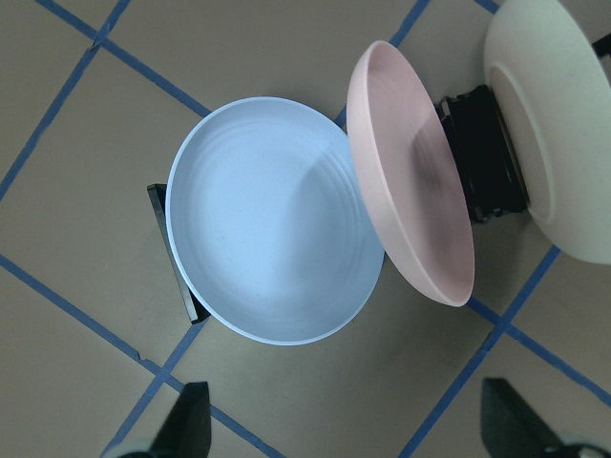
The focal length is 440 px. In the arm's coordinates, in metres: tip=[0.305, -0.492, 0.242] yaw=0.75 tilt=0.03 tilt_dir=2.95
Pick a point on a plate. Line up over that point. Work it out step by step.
Plate: at (277, 248)
Spot straight below the gripper: (327, 277)
Error right in the image ≈ -0.044 m
Error up in the image ≈ 0.025 m
Image right, in the arm's axes = (cos(yaw), sin(yaw)) = (cos(0.75), sin(0.75)) = (0.732, 0.682)
Image up, in the arm's axes = (-sin(yaw), cos(yaw)) = (-0.682, 0.732)
Move = error right * image right + error up * image up = -0.044 * (0.732, 0.682) + 0.025 * (-0.682, 0.732) = (-0.049, -0.012) m
Goal = tip + move = (0.305, -0.492) + (-0.049, -0.012) = (0.256, -0.504) m
Length of the move = sqrt((-0.049)^2 + (-0.012)^2) = 0.050 m
Lined up before the move (within 0.02 m)? 0.050 >= 0.02, so no
